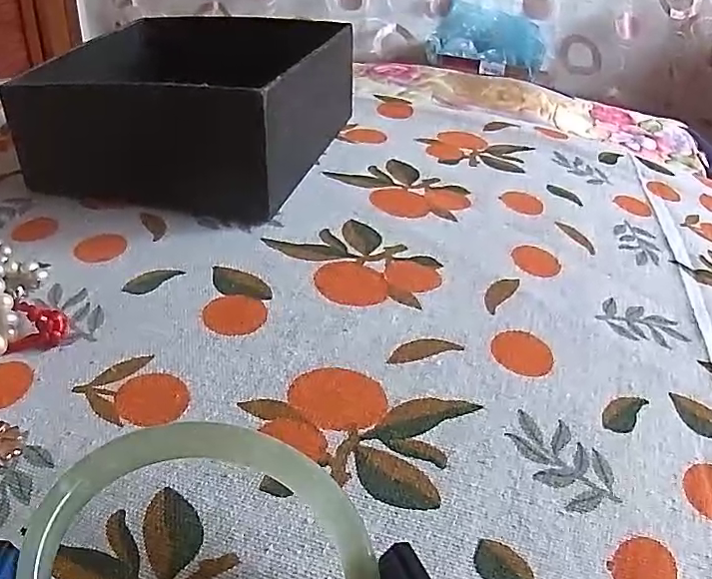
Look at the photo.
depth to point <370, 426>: 6 inches.
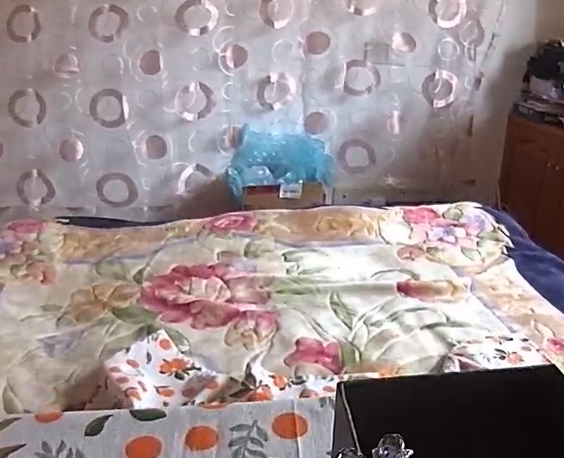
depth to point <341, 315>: 38 inches.
